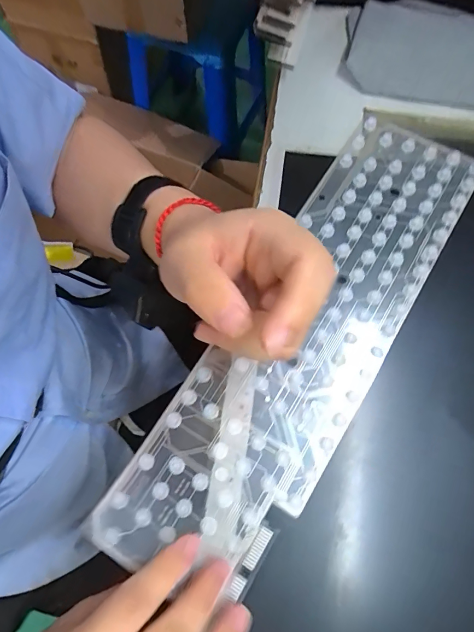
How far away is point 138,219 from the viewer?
0.275 meters

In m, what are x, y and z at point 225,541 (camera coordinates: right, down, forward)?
(-0.007, 0.141, 0.227)

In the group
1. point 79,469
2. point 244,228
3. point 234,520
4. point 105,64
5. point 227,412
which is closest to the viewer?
point 244,228

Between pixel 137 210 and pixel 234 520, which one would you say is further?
pixel 137 210

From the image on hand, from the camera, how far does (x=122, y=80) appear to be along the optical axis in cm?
111.5

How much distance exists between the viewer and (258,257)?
18.4 cm

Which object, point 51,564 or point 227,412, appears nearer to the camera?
point 227,412

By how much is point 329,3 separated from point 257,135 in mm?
1010

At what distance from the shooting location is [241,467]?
0.245m

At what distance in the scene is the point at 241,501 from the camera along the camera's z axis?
237 millimetres

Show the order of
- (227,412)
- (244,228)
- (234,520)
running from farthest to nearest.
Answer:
1. (227,412)
2. (234,520)
3. (244,228)

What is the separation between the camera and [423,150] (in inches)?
13.76

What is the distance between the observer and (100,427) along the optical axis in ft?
1.208

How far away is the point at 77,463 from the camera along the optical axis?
350 millimetres

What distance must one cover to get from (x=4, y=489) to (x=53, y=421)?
67 mm

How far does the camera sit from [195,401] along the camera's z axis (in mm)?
261

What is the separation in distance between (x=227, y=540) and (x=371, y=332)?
0.174 meters

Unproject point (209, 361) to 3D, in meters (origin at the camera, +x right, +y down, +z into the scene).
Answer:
(-0.020, 0.034, 0.271)

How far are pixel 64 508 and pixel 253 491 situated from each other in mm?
225

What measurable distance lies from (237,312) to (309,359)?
0.406ft

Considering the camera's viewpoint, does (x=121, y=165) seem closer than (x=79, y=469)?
Yes

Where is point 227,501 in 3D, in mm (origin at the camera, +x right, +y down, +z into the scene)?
(-6, 120, 236)

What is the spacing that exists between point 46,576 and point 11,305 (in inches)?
12.04
